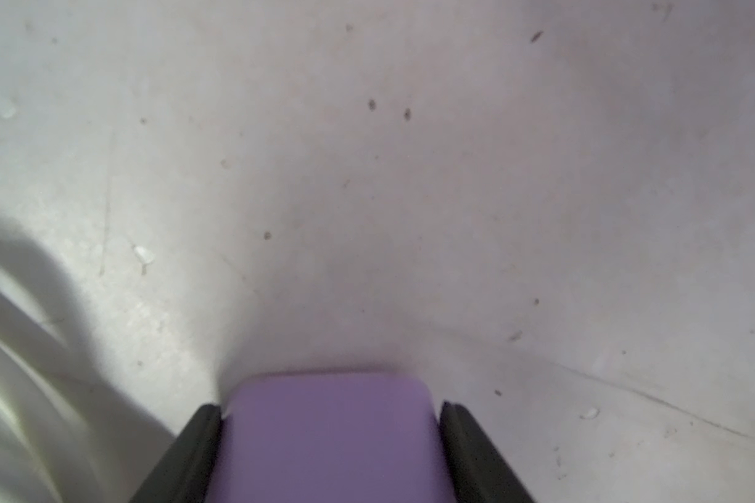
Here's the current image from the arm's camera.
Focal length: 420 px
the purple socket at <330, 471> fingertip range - 2 centimetres
